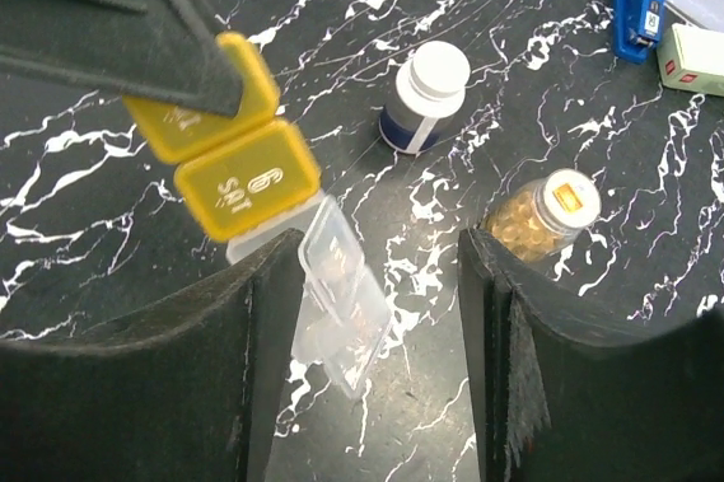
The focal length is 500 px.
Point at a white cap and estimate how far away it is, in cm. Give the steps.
Position in the image: (439, 68)
Opposite edges: (411, 69), (470, 69)
Apparent size = 470 - 411 = 59 px
Actual size ≈ 4.0 cm
Distance from the camera = focal length × actual size / apparent size = 500 × 4.0 / 59 = 33.9 cm
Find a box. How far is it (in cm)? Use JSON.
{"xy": [705, 61], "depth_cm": 47.9}
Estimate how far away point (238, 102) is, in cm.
14.8
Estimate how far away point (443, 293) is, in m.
0.361
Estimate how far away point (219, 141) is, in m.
0.155
